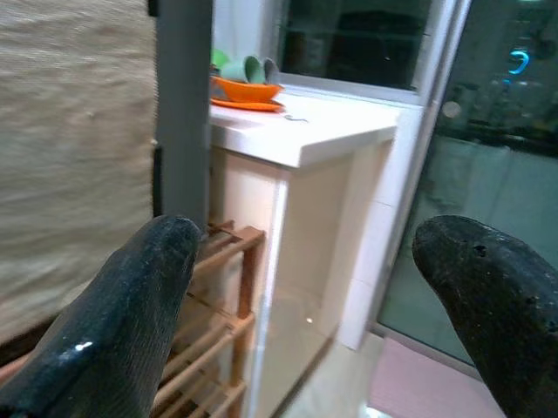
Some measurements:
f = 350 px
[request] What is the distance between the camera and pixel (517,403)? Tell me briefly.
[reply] From the lens, pixel (517,403) is about 6.7 centimeters away.
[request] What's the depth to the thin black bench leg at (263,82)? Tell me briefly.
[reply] I can't see the thin black bench leg here.
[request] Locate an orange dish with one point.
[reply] (248,91)
